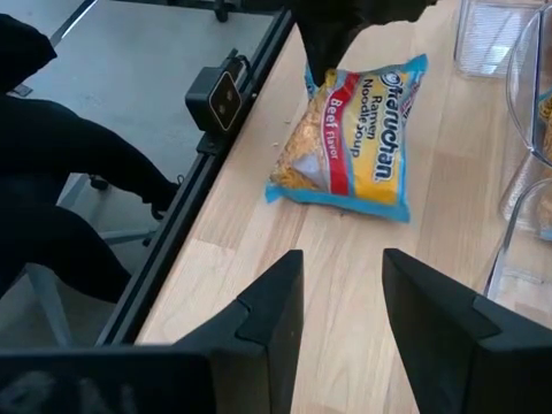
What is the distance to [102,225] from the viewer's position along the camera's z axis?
4.559 feet

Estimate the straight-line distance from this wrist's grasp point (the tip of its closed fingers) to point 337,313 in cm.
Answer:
18.1

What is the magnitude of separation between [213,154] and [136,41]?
6.104 feet

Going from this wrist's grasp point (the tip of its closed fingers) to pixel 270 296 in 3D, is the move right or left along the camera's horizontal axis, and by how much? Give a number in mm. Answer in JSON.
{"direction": "left", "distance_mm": 21}

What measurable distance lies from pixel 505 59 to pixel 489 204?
0.150 meters

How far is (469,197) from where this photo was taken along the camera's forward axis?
0.988 feet

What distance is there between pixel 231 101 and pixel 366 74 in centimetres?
13.0

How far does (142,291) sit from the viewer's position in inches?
12.34

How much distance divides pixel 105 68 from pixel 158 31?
1.069 feet

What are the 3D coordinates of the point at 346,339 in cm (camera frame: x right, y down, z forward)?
(5.2, 9.6, 26.6)

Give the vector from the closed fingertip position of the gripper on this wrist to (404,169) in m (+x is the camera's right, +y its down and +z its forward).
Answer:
(0.079, -0.047, 0.173)

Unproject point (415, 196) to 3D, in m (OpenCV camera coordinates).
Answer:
(0.120, -0.009, 0.310)

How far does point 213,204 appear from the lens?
34.5 cm

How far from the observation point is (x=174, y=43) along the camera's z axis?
1.869 meters

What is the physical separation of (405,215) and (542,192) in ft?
0.302

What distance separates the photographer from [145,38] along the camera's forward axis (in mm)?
1935

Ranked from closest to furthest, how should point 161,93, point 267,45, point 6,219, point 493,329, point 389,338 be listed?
point 493,329 < point 389,338 < point 267,45 < point 6,219 < point 161,93

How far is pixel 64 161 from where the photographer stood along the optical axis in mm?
799

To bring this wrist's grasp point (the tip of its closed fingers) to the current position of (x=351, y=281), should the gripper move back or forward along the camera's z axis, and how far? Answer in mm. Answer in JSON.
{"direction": "forward", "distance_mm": 178}

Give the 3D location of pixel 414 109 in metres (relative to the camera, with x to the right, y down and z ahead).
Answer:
(0.137, -0.096, 0.356)

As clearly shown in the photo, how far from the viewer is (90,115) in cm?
171.7

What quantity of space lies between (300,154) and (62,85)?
1943 mm

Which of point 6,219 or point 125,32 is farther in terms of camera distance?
point 125,32

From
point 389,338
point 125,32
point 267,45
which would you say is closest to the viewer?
point 389,338

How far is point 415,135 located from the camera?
341 millimetres

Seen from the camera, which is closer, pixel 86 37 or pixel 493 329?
pixel 493 329
